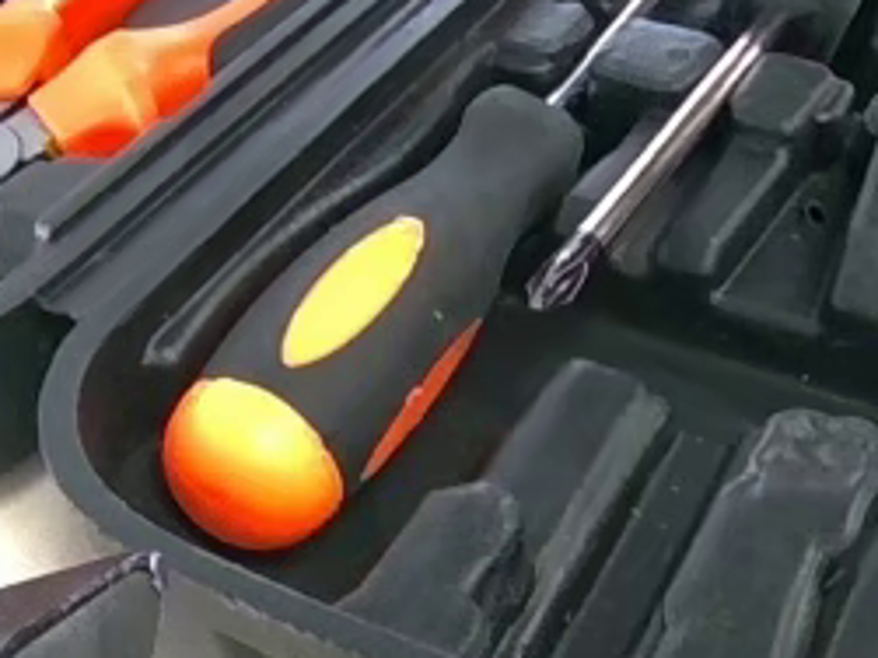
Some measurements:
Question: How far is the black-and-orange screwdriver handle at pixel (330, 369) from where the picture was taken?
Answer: Depth: 16.0 centimeters.

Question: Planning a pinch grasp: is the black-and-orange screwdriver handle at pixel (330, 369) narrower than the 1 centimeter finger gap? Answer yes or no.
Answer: no

